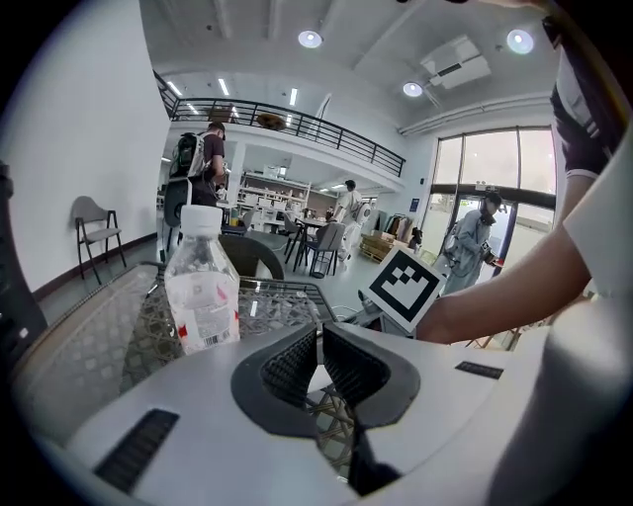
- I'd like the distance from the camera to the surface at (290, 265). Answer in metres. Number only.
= 2.203
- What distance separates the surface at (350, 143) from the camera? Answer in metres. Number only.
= 3.722
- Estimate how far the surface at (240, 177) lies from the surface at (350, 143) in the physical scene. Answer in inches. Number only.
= 124.7
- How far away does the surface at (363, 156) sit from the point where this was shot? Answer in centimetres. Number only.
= 403.8
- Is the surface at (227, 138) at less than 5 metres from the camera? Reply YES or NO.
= YES
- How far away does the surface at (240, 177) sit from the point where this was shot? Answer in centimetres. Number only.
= 317.9
